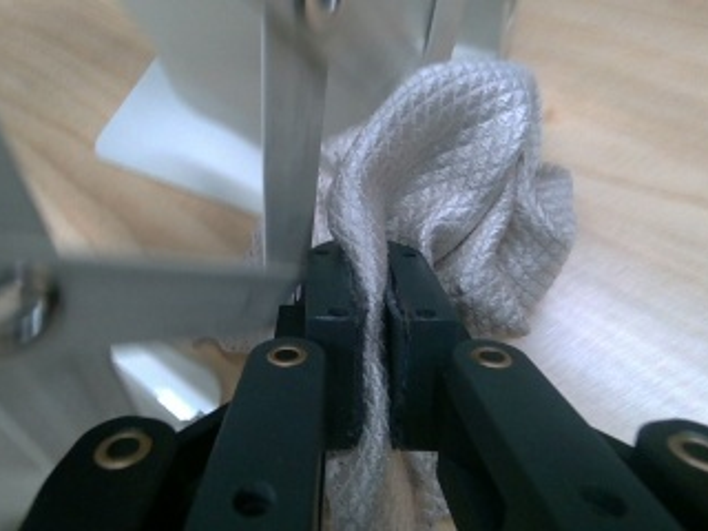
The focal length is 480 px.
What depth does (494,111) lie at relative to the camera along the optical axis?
0.11 meters

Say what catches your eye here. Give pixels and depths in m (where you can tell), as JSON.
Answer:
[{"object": "white waffle-weave cloth", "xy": [452, 189], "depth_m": 0.113}, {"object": "rack strut", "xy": [290, 133]}]

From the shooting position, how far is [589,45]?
0.16 meters

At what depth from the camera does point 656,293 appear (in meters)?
0.13

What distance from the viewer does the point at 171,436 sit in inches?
2.32

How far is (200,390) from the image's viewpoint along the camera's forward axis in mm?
127

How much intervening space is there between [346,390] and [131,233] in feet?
0.39

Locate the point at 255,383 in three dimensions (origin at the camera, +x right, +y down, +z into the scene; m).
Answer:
(-0.014, 0.016, 0.065)

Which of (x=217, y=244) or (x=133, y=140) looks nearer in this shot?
(x=217, y=244)

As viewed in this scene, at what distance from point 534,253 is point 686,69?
3.59 inches

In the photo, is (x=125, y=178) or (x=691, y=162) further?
(x=125, y=178)

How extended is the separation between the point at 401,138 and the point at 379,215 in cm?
1.8

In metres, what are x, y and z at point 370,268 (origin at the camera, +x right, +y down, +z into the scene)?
(0.003, 0.001, 0.095)

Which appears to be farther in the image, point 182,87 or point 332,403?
point 182,87

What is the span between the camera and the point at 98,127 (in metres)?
0.19

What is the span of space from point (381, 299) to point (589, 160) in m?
0.09

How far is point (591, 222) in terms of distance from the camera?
13.7 cm

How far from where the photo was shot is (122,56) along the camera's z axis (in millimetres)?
204
